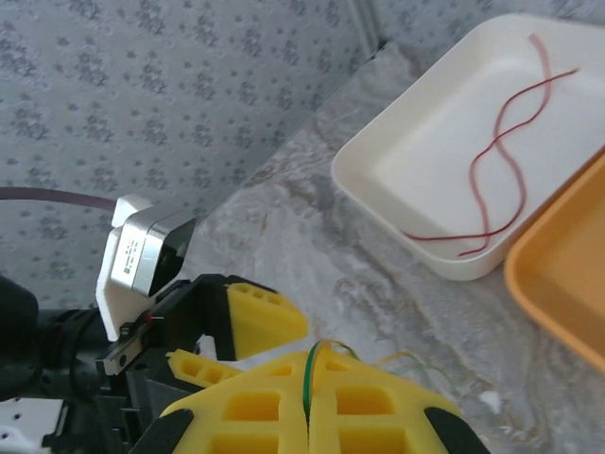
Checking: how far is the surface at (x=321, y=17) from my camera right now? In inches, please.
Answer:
27.6 in
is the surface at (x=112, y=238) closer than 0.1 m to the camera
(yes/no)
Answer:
no
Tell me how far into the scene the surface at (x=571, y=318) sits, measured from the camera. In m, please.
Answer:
0.372 m
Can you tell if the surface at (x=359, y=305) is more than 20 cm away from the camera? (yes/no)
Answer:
yes
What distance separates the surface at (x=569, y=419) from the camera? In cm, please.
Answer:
33.8 cm
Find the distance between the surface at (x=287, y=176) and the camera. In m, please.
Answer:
0.666 m
